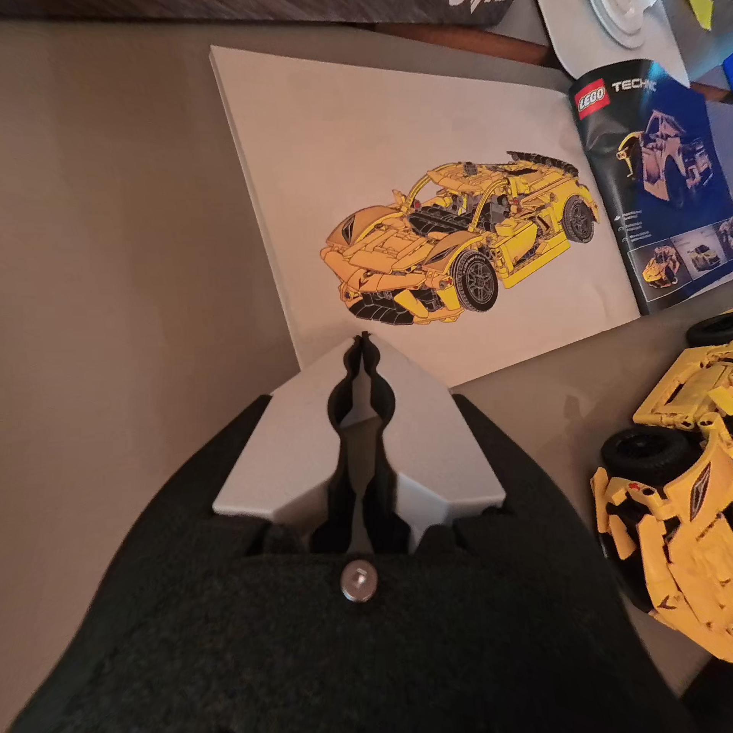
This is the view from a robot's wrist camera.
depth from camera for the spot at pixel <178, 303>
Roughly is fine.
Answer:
around 5 inches
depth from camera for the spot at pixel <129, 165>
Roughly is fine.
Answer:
around 5 inches
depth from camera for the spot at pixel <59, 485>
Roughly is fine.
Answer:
around 4 inches
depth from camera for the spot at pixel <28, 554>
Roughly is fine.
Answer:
around 4 inches
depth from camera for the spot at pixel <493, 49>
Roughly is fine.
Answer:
around 9 inches
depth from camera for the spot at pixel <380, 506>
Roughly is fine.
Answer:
around 6 inches
